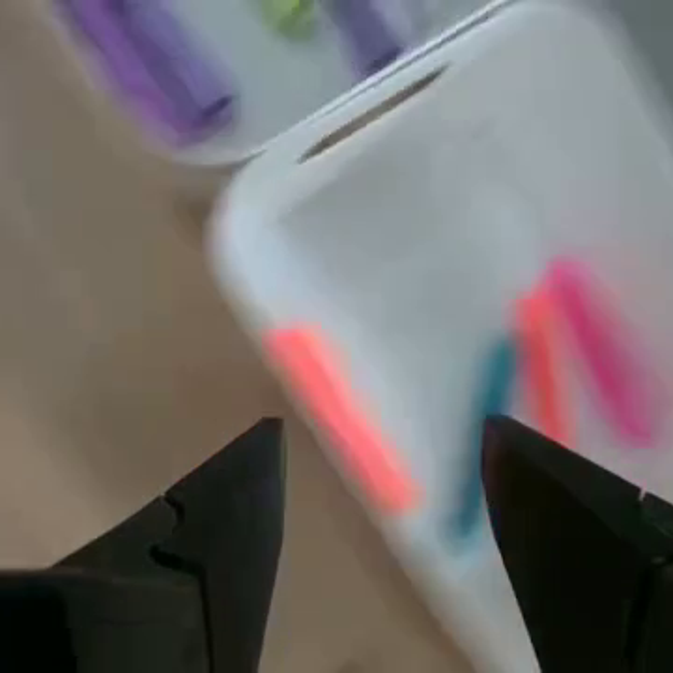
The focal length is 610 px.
Looking at the image, is the orange marker at 298,348 situated on the gripper's left or right?
Answer: left
My fingers need to get to the purple marker at 165,75. Left or right, up or down, forward or back, by how much each?
Answer: 6.8 cm to the left / 6.8 cm up / 13.2 cm forward
What is the remaining forward travel for the fingers to reach the orange marker at 298,348?
Answer: 11.7 cm
